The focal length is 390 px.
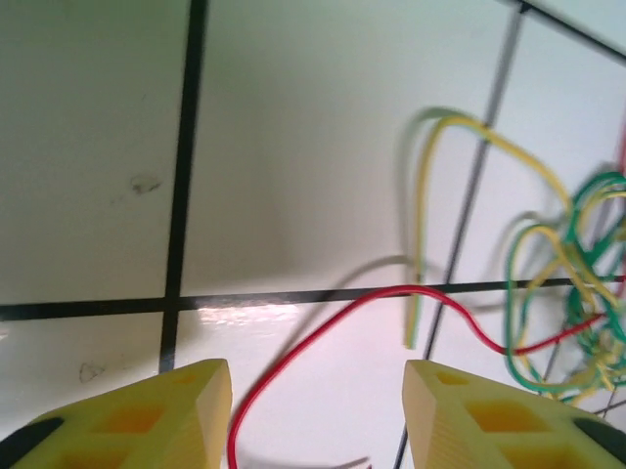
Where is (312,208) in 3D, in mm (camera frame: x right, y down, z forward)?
(0, -8, 110)

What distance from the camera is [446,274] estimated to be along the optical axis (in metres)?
0.14

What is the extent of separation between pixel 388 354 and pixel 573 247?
105 mm

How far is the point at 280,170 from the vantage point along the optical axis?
0.333ft

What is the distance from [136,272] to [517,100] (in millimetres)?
136

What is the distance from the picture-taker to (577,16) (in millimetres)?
138

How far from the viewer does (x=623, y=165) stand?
18.3 centimetres

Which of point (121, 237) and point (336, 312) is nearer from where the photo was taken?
point (121, 237)

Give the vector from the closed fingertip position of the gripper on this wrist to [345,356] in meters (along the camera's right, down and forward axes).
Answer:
(0.010, 0.007, 0.039)

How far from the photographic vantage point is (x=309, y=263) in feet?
0.38

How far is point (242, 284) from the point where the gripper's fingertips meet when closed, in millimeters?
32

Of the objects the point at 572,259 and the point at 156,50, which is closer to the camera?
the point at 156,50

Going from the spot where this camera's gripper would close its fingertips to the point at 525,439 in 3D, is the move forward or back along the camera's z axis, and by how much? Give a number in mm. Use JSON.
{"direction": "back", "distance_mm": 35}

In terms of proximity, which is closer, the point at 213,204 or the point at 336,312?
the point at 213,204

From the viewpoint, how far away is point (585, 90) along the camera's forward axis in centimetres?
15.3

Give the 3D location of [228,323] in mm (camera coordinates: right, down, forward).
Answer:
(-23, 24, 108)

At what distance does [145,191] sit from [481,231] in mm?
119

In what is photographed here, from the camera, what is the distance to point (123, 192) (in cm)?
8.5

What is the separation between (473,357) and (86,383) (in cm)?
14.9

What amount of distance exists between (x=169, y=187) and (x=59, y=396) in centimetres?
5.7

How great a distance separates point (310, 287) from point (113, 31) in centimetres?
8.0

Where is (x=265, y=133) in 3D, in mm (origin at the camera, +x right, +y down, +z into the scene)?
(-11, -26, 97)

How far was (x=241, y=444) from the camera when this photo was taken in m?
0.12

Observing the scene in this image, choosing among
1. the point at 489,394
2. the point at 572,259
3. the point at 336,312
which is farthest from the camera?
the point at 572,259

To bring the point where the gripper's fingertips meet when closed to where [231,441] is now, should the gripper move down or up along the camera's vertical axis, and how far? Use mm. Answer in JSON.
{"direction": "down", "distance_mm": 29}

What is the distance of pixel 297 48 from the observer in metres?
0.09

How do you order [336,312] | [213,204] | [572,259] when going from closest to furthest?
[213,204], [336,312], [572,259]
